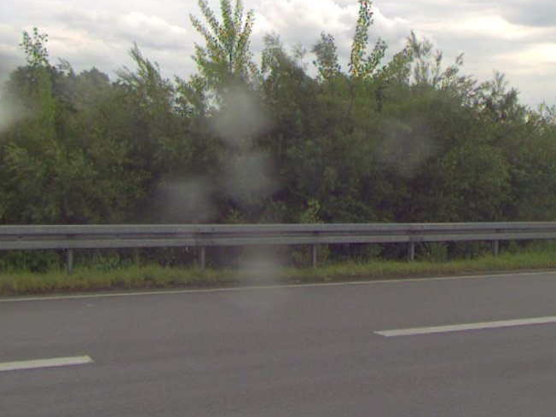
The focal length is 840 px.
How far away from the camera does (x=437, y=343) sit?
743 cm

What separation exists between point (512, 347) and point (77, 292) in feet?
17.2

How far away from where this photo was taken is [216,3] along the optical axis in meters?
19.8

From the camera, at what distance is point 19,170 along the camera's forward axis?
14.6 m

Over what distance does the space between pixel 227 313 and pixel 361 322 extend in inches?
57.4

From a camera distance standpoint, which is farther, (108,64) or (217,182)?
(108,64)

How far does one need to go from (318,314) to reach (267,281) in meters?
2.82

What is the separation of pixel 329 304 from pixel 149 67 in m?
9.37

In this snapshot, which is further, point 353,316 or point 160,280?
point 160,280

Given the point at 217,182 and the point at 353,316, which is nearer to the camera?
the point at 353,316

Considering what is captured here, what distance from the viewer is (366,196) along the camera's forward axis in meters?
19.0

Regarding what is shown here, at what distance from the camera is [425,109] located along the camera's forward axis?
19510 millimetres

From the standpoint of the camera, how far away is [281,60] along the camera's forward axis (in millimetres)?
18135

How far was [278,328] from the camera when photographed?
822 cm

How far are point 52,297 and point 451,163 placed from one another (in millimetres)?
12148

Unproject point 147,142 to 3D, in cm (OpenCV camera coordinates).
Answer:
(-274, -133, 1771)

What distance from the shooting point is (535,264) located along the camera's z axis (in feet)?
47.9

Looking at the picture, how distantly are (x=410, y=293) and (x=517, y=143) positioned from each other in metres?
12.4

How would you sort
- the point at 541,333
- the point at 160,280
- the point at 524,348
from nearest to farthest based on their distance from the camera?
the point at 524,348 < the point at 541,333 < the point at 160,280

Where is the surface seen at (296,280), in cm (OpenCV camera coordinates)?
(26, 96, 1185)

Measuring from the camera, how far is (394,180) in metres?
18.8

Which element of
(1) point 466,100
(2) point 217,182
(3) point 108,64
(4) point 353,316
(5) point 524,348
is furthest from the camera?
(1) point 466,100

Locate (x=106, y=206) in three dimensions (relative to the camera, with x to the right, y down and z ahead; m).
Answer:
(-3.15, -0.03, 15.47)
